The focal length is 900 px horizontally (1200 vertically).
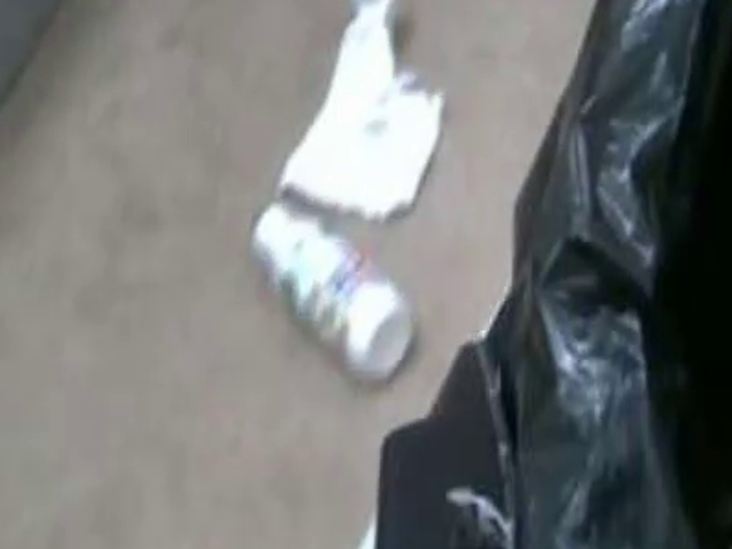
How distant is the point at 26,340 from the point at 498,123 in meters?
0.393

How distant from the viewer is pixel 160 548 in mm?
553

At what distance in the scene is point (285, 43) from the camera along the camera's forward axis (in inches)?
34.10

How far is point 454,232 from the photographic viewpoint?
2.249 ft

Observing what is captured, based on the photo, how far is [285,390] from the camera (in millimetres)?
616

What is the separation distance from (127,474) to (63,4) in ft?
1.655

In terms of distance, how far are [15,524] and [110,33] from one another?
45.0 cm

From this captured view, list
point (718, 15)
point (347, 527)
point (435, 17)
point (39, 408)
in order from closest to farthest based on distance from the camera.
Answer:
point (718, 15)
point (347, 527)
point (39, 408)
point (435, 17)

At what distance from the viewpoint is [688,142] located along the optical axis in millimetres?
121

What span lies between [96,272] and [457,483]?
2.080ft

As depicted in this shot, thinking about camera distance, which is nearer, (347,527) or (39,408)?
(347,527)

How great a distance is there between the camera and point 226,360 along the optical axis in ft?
2.096

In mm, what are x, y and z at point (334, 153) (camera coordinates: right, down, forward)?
(-24, -73, 750)

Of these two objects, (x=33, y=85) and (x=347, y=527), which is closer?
(x=347, y=527)

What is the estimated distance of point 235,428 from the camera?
60.2 cm

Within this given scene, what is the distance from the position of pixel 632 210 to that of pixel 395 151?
0.630 metres

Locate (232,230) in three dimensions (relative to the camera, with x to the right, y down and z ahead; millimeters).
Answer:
(-104, -24, 720)

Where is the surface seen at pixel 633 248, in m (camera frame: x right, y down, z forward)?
(0.034, -0.002, 0.114)

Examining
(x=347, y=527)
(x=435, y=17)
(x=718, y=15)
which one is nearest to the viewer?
(x=718, y=15)

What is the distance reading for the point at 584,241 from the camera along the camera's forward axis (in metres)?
0.118

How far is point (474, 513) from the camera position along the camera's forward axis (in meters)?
0.113

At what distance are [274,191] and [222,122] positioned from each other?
95mm

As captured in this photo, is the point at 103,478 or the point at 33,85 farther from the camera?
the point at 33,85
